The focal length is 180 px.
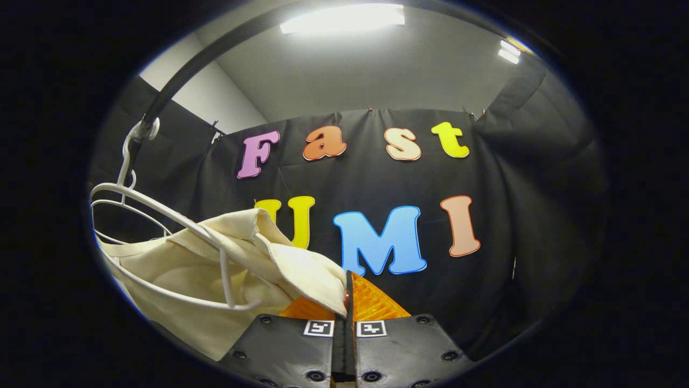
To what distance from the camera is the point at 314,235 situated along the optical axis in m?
0.694

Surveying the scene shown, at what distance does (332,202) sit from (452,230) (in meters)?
0.519

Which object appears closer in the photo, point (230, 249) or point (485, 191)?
point (230, 249)

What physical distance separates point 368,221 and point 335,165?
0.349 metres

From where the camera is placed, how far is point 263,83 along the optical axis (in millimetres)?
1703

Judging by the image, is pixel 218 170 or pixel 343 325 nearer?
pixel 343 325

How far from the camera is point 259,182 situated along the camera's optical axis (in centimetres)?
82.7

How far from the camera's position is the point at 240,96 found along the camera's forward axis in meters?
1.798

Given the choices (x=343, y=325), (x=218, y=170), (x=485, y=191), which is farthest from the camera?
(x=218, y=170)

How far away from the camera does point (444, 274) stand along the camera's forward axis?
531mm

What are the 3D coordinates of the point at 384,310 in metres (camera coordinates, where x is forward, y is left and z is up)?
(0.081, -0.023, -0.075)

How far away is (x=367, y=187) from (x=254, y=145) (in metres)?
0.775

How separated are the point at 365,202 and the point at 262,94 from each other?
2539 mm

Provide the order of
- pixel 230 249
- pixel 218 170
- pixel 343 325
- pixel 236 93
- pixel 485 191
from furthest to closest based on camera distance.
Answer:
pixel 236 93, pixel 218 170, pixel 485 191, pixel 230 249, pixel 343 325

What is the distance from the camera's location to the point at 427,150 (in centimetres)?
73.5

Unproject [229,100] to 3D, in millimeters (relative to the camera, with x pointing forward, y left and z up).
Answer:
(1608, 1622, 1535)

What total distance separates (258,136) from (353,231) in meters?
0.908

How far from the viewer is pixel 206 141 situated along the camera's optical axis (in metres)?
0.918

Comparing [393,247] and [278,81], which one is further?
[278,81]

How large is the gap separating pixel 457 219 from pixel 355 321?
687 millimetres

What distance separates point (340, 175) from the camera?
0.780m

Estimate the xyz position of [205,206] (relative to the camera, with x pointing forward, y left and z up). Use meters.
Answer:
(0.758, 0.817, -0.052)

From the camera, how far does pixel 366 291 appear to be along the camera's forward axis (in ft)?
0.353
